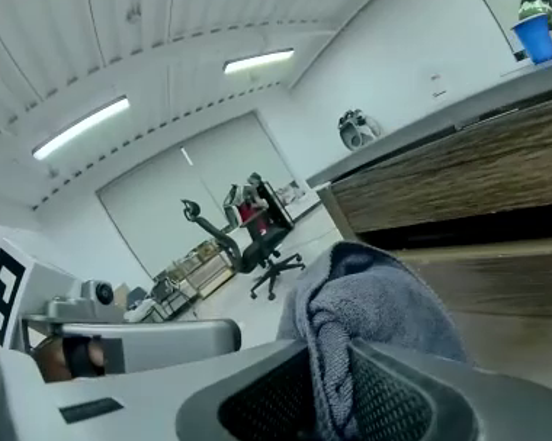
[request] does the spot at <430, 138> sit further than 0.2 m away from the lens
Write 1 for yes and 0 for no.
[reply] 0
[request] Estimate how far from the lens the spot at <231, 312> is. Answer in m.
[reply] about 2.20 m
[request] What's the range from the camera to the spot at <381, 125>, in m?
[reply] about 3.37 m
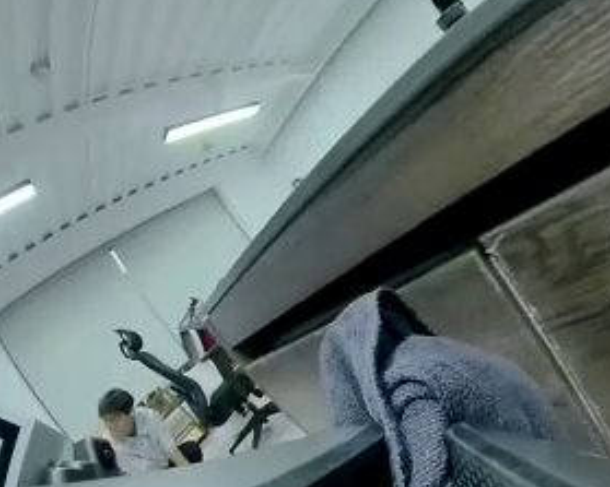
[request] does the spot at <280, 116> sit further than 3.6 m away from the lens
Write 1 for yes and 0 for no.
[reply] 1
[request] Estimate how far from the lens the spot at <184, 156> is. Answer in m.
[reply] about 4.56 m
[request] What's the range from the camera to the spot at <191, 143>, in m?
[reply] about 4.37 m
